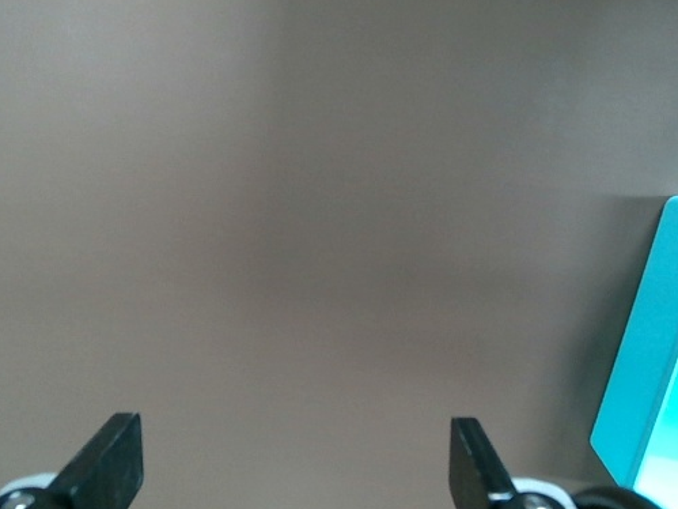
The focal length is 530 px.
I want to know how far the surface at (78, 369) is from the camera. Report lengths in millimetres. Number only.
577
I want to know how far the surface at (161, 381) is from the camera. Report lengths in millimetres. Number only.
584
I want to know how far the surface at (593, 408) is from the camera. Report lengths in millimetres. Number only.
611
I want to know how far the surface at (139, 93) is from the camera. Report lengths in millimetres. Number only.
518
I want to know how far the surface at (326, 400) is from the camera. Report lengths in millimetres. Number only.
596
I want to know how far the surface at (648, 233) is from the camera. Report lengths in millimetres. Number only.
568
